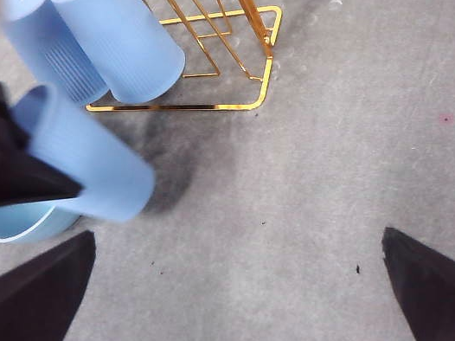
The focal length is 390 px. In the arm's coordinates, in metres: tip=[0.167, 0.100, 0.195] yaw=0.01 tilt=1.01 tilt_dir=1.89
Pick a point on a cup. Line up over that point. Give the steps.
Cup: pixel (131, 49)
Where the gripper would land: (355, 323)
Gap right in the picture ≈ -0.135 m
Gap up in the picture ≈ 0.210 m
Picture right, in the arm's axes = (cos(yaw), sin(yaw)) = (cos(0.01), sin(0.01)) = (1.000, 0.010)
Picture up, in the arm's axes = (-sin(yaw), cos(yaw)) = (-0.010, 1.000)
Move = gap right × picture right + gap up × picture up = -0.135 × (1.000, 0.010) + 0.210 × (-0.010, 1.000) = (-0.137, 0.209) m
Target = tip + move = (0.167, 0.100) + (-0.137, 0.209) = (0.030, 0.309) m
Length of the move = √((-0.137)² + 0.209²) = 0.250 m
Lined up to begin with (within 0.02 m)? 0.250 ≥ 0.02, so no
